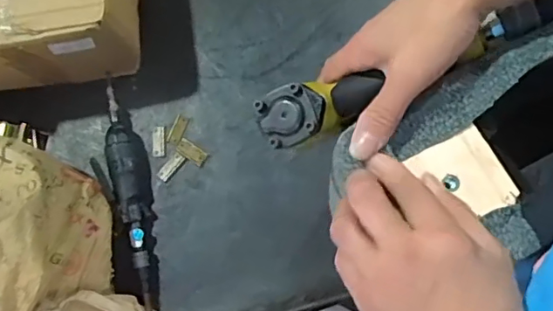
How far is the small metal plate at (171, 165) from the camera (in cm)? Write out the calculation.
Edge pixels: (182, 155), (159, 179)
True span parallel to the image plane: about 5.4 cm
Apparent span = sqrt((182 - 159)^2 + (179 - 155)^2) = 33 px
Focal length: about 540 px
Depth = focal length * true span / apparent span = 540 * 5.4 / 33 = 88.4 cm
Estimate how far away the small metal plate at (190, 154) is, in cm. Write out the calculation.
Edge pixels: (178, 143), (205, 161)
True span parallel to the image plane: about 5.4 cm
Apparent span = sqrt((205 - 178)^2 + (161 - 143)^2) = 32 px
Depth = focal length * true span / apparent span = 540 * 5.4 / 32 = 91.1 cm
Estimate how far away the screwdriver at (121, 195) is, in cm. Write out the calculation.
Edge pixels: (109, 76), (149, 309)
True span parallel to the image plane: about 37.7 cm
Apparent span = sqrt((149 - 109)^2 + (309 - 76)^2) = 236 px
Depth = focal length * true span / apparent span = 540 * 37.7 / 236 = 86.3 cm
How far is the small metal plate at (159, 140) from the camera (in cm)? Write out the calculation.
Edge pixels: (158, 126), (158, 157)
True span parallel to the image plane: about 5.2 cm
Apparent span = 157 - 126 = 31 px
Depth = focal length * true span / apparent span = 540 * 5.2 / 31 = 90.6 cm
